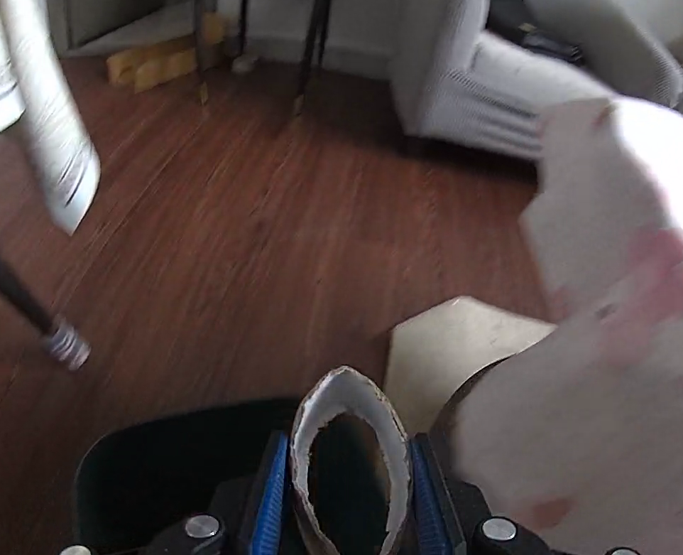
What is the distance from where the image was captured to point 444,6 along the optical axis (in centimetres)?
78.2

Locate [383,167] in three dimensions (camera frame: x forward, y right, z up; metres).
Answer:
(1.087, 0.106, 0.282)

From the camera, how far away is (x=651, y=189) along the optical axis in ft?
0.499

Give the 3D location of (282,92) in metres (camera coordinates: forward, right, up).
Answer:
(1.336, -0.193, 0.612)

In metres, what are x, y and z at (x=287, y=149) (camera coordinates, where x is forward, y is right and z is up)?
(1.084, -0.136, 0.330)

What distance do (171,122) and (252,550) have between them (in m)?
1.264

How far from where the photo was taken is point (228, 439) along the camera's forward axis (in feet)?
1.117

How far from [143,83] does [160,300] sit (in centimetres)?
95.9

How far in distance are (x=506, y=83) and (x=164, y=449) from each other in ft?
3.199

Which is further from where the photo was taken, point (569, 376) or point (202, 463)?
point (202, 463)

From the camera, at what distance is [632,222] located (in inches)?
6.12

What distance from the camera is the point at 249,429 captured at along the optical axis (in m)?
0.336

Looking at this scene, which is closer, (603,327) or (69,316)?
(603,327)

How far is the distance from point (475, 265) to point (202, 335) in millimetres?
559

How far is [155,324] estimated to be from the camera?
0.672 m

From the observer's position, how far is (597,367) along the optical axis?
139 mm

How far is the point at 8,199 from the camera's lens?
848 mm

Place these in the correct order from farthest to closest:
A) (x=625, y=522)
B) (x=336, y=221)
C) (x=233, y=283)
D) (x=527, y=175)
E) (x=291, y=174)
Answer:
(x=527, y=175), (x=291, y=174), (x=336, y=221), (x=233, y=283), (x=625, y=522)

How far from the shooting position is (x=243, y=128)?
3.729 feet

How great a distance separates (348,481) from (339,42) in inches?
59.91

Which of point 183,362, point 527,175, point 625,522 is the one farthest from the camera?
point 527,175

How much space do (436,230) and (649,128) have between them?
2.360 ft

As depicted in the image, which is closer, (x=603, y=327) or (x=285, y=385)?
(x=603, y=327)
